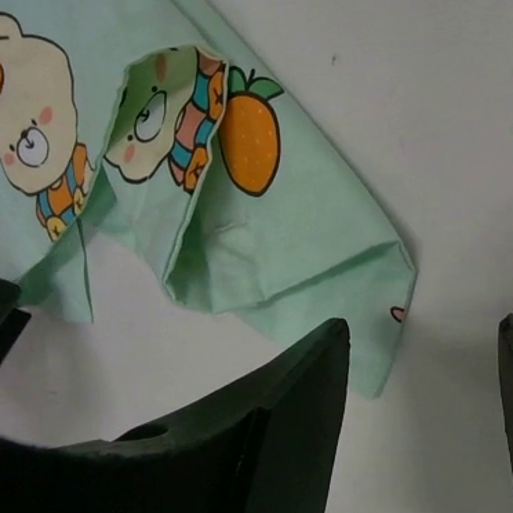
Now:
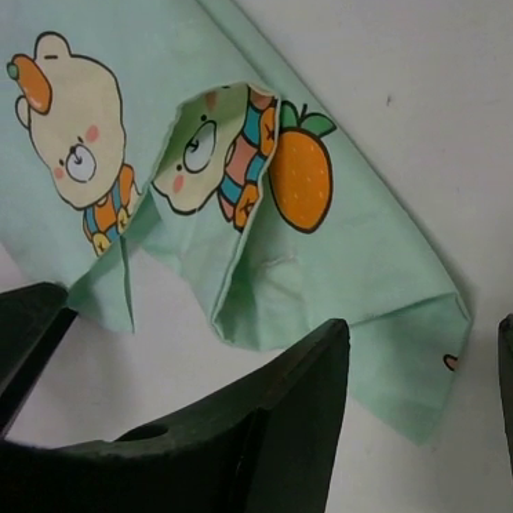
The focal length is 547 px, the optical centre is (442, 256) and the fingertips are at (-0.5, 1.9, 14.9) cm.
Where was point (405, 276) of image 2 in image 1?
[350, 228]
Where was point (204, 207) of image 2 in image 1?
[155, 174]
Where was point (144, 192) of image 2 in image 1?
[97, 167]
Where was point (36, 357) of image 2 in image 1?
out of view
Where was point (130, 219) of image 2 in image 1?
[86, 199]
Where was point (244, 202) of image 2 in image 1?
[194, 165]
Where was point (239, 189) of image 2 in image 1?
[189, 154]
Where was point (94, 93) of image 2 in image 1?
[46, 72]
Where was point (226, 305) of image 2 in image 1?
[177, 267]
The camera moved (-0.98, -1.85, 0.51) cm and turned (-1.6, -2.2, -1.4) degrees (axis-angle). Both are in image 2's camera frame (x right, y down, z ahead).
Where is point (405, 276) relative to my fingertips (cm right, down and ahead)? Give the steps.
Match in image 1: (350, 228)
Lens distortion: small
Without the rotation = (350, 228) rotated by (1.6, 2.2, 1.4) degrees = (372, 211)
Shift in y = 211 - 276 = -65 px
Pixels from centre = 211 - 256 = -45 px
Depth = (focal length * move down - pixels from centre * move ahead) / shift = (547 * (-1.85) - (-45) * 0.51) / (-65) = (-1011.95 - (-22.95)) / (-65) = -989 / (-65) = 15.2 cm
Right of the camera = (x - centre x) * depth / focal length = (405 - 442) * 15.2 / 547 = -1.0 cm
Down from the camera = (y - centre y) * depth / focal length = (276 - 256) * 15.2 / 547 = 0.6 cm
From the fingertips = (right, down, depth) - fingertips = (-1.0, 0.6, 15.2) - (-0.5, 1.9, 14.9) = (-0.5, -1.3, 0.3) cm
Between the fingers? maybe
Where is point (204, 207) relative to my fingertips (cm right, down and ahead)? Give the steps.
Match in image 1: (155, 174)
Lens distortion: small
Without the rotation = (155, 174) rotated by (1.6, 2.2, 1.4) degrees = (182, 153)
Shift in y = 153 - 207 = -54 px
Pixels from centre = 153 - 256 = -103 px
Depth = (focal length * move down - pixels from centre * move ahead) / shift = (547 * (-1.85) - (-103) * 0.51) / (-54) = (-1011.95 - (-52.53)) / (-54) = -959.42 / (-54) = 17.8 cm
Right of the camera = (x - centre x) * depth / focal length = (204 - 442) * 17.8 / 547 = -7.7 cm
Down from the camera = (y - centre y) * depth / focal length = (207 - 256) * 17.8 / 547 = -1.6 cm
From the fingertips = (right, down, depth) - fingertips = (-7.7, -1.6, 17.8) - (-0.5, 1.9, 14.9) = (-7.2, -3.5, 2.9) cm
Between the fingers? no
